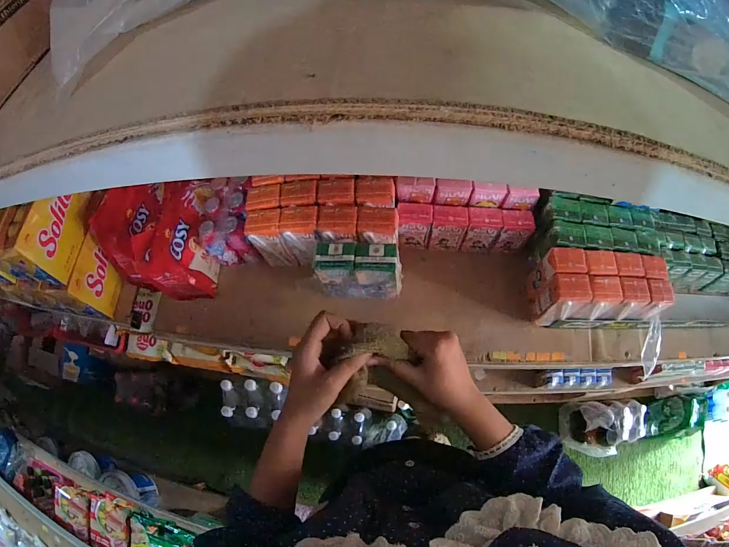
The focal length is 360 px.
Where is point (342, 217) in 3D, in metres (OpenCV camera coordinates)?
(-0.028, -0.071, 0.463)

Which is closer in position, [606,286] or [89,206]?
[606,286]

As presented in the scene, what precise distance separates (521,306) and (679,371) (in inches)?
27.67

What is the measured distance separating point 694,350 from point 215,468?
1.75 meters

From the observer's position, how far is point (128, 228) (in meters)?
0.48

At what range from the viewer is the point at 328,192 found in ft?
1.59

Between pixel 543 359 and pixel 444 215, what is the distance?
261 millimetres

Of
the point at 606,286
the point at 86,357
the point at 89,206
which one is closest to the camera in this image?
the point at 606,286

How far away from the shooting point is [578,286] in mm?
401

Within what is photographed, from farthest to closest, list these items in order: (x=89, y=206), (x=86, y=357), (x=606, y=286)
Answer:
(x=86, y=357) > (x=89, y=206) > (x=606, y=286)

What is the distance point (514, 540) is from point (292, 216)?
43.4 centimetres

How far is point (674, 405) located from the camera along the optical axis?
1068 mm

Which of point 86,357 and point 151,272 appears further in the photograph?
point 86,357

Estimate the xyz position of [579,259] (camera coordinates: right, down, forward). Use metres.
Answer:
(0.280, -0.021, 0.416)

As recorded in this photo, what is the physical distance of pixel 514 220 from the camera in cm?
48.7

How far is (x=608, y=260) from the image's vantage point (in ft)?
1.35

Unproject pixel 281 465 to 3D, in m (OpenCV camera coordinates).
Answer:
(-0.095, 0.211, 0.356)

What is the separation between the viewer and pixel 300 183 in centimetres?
49.3

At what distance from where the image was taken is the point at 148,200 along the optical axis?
1.747 feet

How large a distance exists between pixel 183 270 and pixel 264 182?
0.597 ft

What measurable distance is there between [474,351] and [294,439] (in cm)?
28.7

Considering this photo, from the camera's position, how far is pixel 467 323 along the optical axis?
1.736ft
